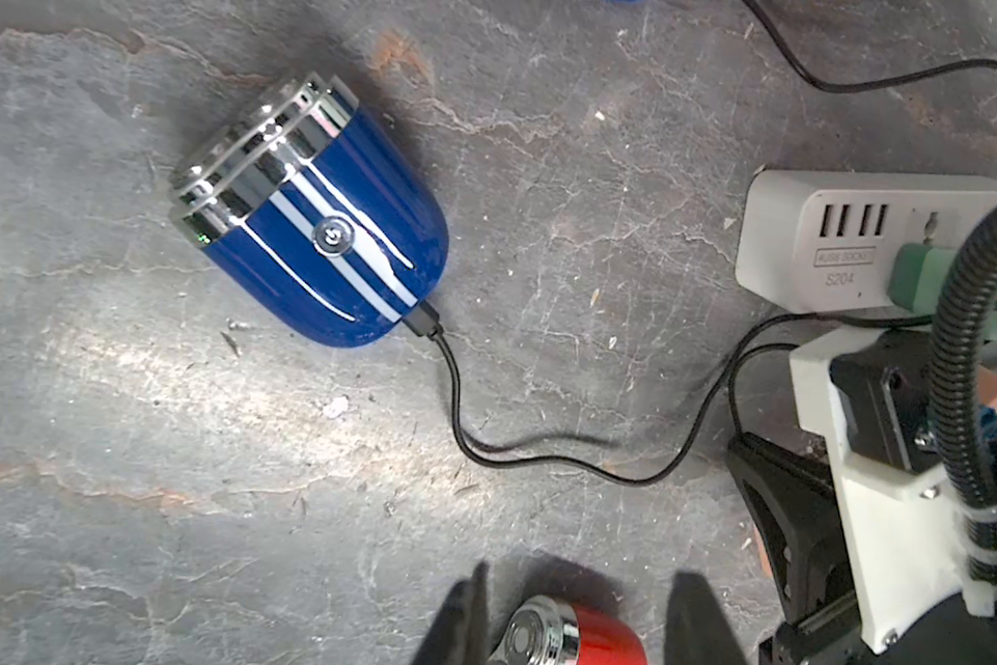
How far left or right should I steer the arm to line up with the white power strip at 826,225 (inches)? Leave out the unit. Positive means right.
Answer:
4.0
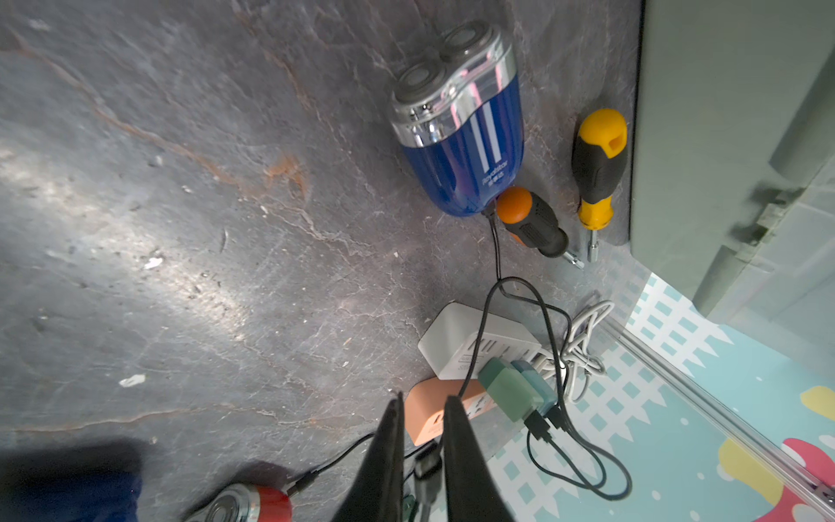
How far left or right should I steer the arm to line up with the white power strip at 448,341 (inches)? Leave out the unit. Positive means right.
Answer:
0.8
